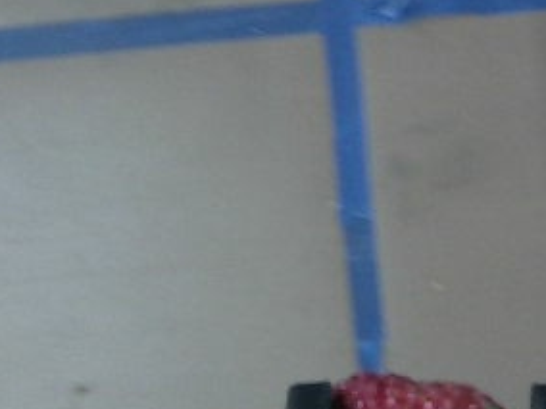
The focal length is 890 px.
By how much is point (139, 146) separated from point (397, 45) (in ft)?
0.27

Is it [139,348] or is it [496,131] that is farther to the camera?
[139,348]

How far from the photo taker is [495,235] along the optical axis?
0.882 ft

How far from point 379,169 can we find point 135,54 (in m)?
0.08

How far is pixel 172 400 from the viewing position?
0.29m

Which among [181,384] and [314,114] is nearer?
[314,114]

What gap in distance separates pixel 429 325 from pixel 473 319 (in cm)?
1.4

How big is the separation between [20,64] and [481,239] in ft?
0.48

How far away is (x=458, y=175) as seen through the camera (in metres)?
0.27

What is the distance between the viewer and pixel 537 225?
267 millimetres

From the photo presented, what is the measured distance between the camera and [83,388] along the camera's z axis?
29.3cm

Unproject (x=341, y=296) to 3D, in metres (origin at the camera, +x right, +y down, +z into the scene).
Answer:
(0.021, 0.028, 0.278)

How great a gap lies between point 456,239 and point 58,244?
0.12 meters

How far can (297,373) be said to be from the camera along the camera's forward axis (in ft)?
0.94

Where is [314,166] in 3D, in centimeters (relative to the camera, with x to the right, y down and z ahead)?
(1.2, -1.2, 26.9)

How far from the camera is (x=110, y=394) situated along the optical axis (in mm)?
293

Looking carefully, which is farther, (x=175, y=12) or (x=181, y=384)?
(x=181, y=384)

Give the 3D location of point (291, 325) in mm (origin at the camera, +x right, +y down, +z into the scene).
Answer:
(6, 37, 282)

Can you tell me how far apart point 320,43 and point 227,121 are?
1.43 inches

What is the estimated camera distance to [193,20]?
0.26 meters

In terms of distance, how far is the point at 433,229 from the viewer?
0.27 meters
